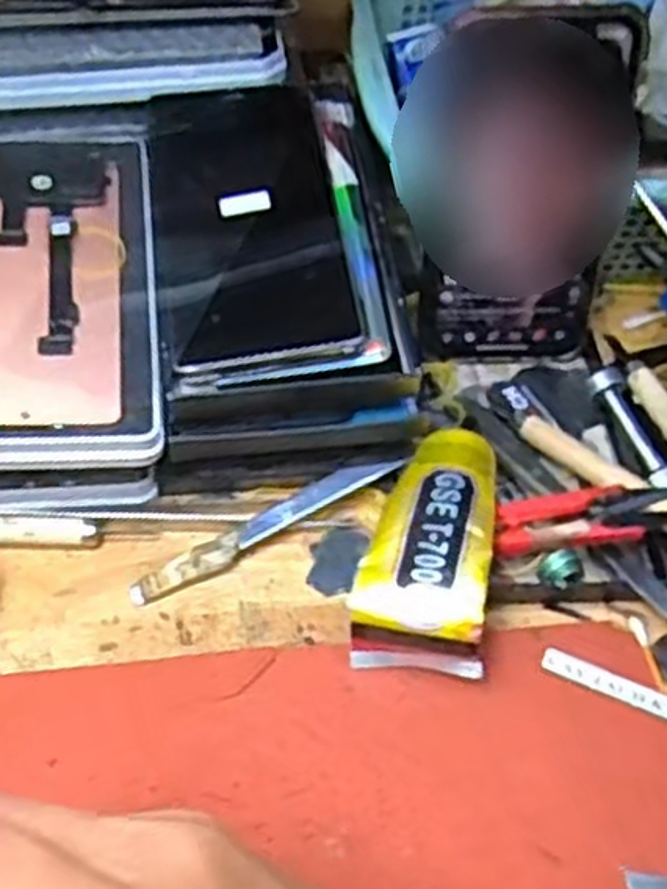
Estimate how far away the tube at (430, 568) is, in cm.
40.7
